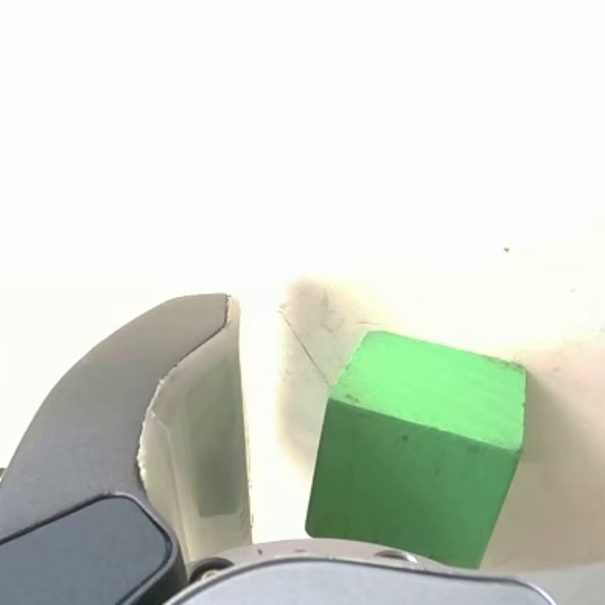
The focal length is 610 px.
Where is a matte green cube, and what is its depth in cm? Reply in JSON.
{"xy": [420, 442], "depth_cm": 12.3}
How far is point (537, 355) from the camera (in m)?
0.146
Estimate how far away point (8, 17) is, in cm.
16.8
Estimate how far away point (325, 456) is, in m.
0.134
